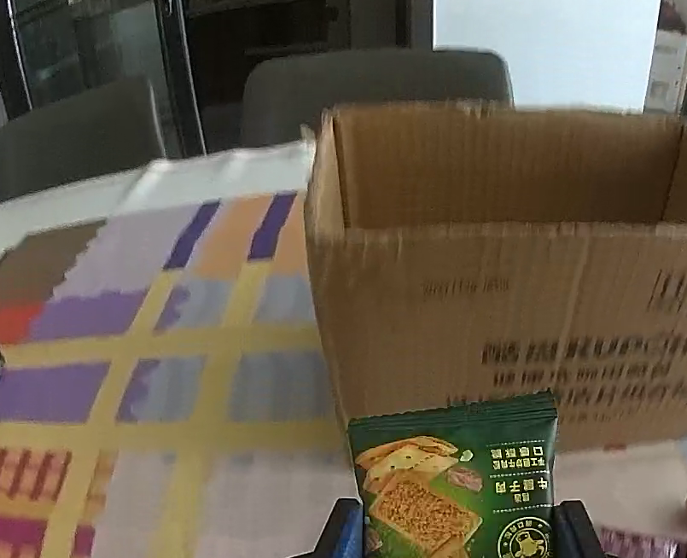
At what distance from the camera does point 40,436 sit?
327 mm

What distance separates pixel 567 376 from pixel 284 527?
0.162 m

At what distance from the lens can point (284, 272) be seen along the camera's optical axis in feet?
1.445

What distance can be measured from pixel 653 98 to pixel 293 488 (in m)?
3.607

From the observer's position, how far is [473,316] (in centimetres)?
19.8

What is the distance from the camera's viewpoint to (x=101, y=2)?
2.496 meters

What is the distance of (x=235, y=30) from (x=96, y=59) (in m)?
1.834

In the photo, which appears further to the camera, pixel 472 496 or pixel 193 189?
pixel 193 189

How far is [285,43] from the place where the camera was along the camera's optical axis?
10.271 ft

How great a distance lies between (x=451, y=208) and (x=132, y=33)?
311.6 cm

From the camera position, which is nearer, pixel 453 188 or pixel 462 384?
pixel 462 384

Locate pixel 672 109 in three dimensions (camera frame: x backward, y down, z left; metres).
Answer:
(-2.943, -1.270, -2.118)

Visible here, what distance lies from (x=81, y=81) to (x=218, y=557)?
5.757 ft

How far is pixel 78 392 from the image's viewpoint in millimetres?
358

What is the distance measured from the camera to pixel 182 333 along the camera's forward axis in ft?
1.291

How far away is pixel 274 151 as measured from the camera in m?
0.681

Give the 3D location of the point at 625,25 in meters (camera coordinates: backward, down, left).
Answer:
(-1.140, -0.720, -0.689)

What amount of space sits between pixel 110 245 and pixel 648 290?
1.713 ft

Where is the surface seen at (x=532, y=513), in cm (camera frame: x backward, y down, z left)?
(-10.1, 5.1, -4.1)

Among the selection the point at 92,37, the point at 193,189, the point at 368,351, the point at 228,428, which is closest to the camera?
the point at 368,351

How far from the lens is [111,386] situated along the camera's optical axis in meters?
0.358

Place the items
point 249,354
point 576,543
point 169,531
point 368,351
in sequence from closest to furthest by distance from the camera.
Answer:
1. point 576,543
2. point 368,351
3. point 169,531
4. point 249,354

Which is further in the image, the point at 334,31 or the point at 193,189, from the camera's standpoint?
the point at 334,31
